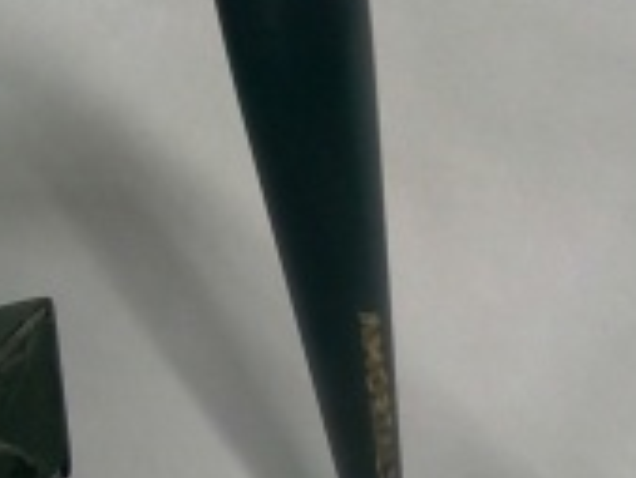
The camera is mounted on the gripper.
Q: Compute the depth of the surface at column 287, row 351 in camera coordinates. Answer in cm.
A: 18.4 cm.
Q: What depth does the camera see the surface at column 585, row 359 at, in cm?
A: 16.8 cm.
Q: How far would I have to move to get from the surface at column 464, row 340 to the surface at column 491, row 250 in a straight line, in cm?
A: 2.3 cm.
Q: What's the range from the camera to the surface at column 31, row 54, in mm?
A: 256 mm.
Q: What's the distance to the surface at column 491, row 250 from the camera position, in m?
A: 0.186 m.
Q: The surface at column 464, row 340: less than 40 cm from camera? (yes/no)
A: Yes.
